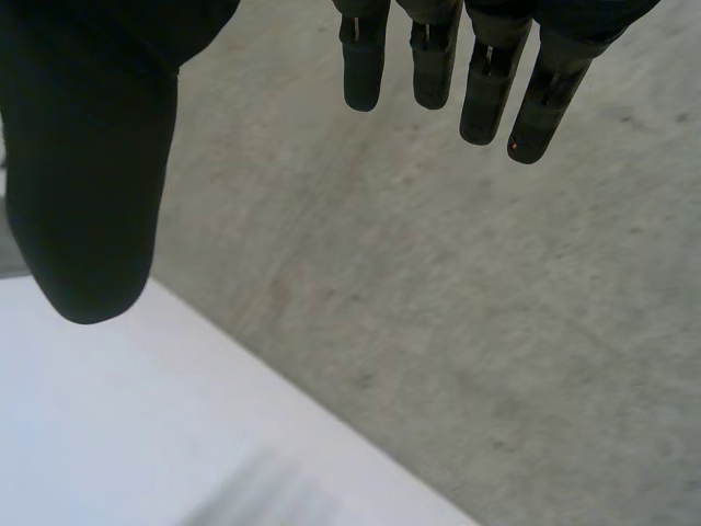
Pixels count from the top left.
Pixel column 108, row 369 is how far from the camera?

442 mm.

distance from camera to pixel column 400, row 150?

636 mm.

Is pixel column 45, row 468 farther from the camera than pixel column 629, row 111? Yes or no?

No.

need distance pixel column 400, row 150 to pixel column 108, row 369

467 mm.

If I'm looking through this camera, how far away is pixel column 689, row 197?

545 mm.

What's the camera depth reading for pixel column 283, row 322?

675 mm.

Give me the depth of pixel column 421, row 289.

624 mm.

